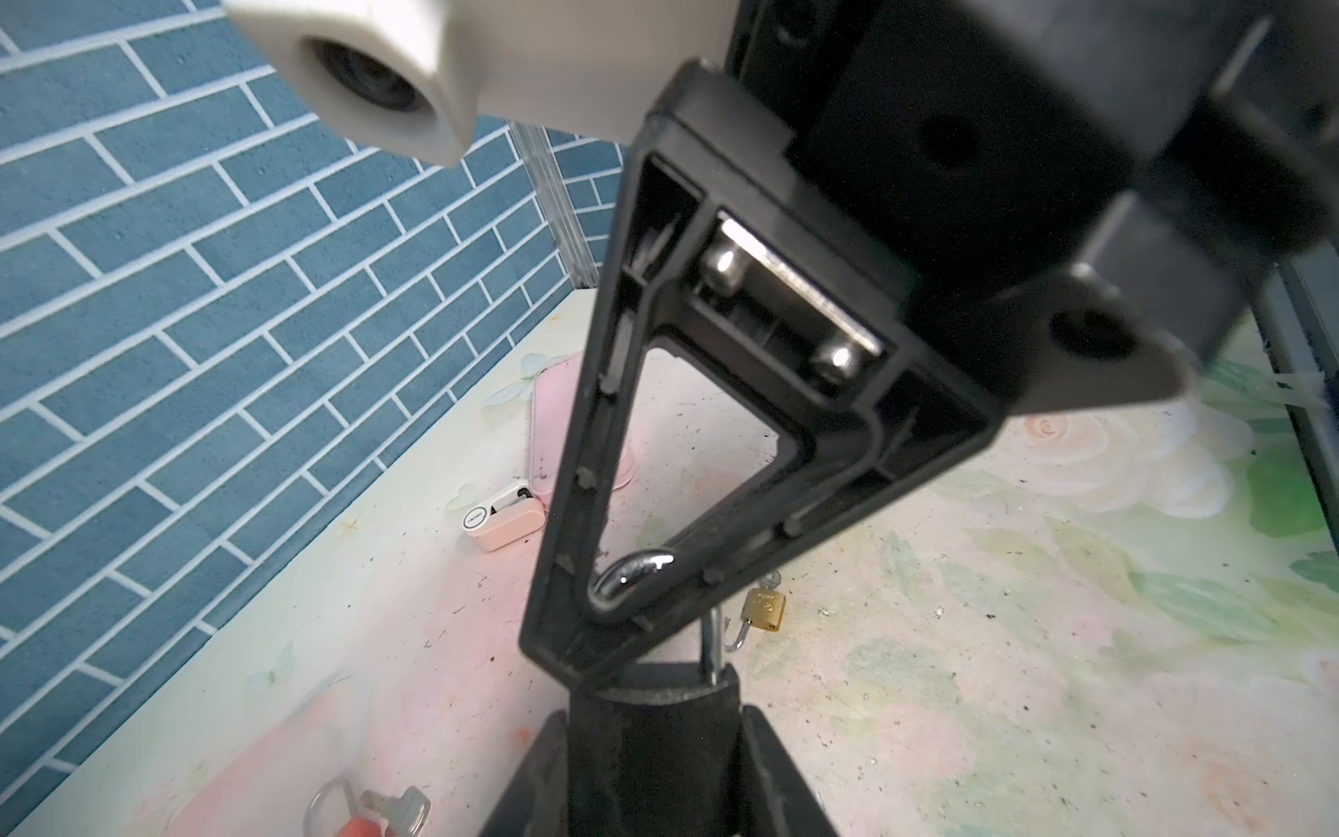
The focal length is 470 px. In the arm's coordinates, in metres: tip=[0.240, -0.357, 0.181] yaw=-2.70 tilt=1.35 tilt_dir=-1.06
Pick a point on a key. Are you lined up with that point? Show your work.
Key: at (406, 809)
Going straight down, the gripper lands at: (647, 730)
Error right in the picture ≈ -0.201 m
Error up in the picture ≈ 0.048 m (measured parallel to the ground, though from here the point appears below the landing spot)
Picture right, in the arm's axes = (cos(yaw), sin(yaw)) = (cos(-2.70), sin(-2.70)) = (-0.904, -0.427)
Picture up, in the arm's axes = (-sin(yaw), cos(yaw)) = (0.427, -0.904)
Move = error right · picture right + error up · picture up = -0.201 · (-0.904, -0.427) + 0.048 · (0.427, -0.904) = (0.202, 0.042) m
Goal = tip + move = (0.240, -0.357) + (0.202, 0.042) = (0.442, -0.315) m
Length of the move = √(0.202² + 0.042²) = 0.206 m
Lined up (within 0.02 m)? 0.206 ≥ 0.02, so no
